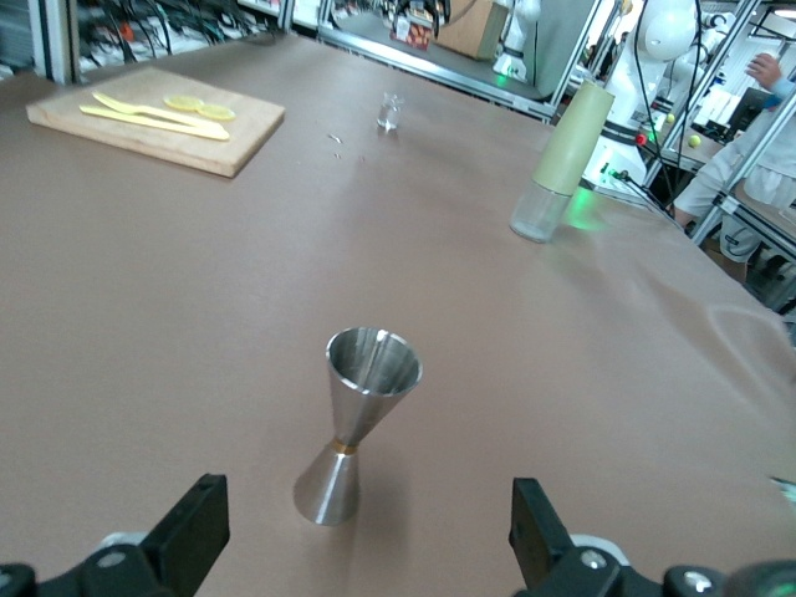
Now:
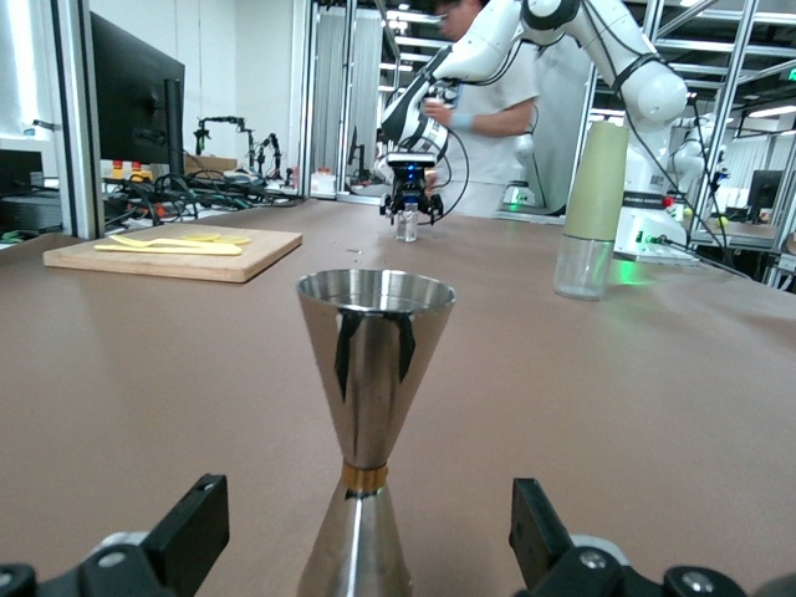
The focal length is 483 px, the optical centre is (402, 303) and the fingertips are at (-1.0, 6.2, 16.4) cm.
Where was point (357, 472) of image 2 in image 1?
[342, 445]
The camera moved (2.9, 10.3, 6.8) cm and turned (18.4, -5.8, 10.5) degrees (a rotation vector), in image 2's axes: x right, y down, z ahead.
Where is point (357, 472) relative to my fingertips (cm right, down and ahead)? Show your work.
In image 1: (342, 445)
Lens distortion: small
Corrected for the turn = (342, 445) rotated by (-18.4, 5.8, -10.5) degrees = (432, 642)
Shift in y = 642 - 472 = 170 px
Pixels from centre = 642 - 303 = 339 px
Depth = (focal length * move down - pixels from centre * move ahead) / shift = (483 * 10.3 - 339 * 6.8) / 170 = (4974.9 - 2305.2) / 170 = 2669.7 / 170 = 15.7 cm
Right of the camera = (x - centre x) * depth / focal length = (357 - 402) * 15.7 / 483 = -1.5 cm
Down from the camera = (y - centre y) * depth / focal length = (472 - 303) * 15.7 / 483 = 5.5 cm
Offset = (right, down, depth) - fingertips = (-1.5, 5.5, 15.7) - (-1.0, 6.2, 16.4) = (-0.5, -0.7, -0.7) cm
Between the fingers? yes
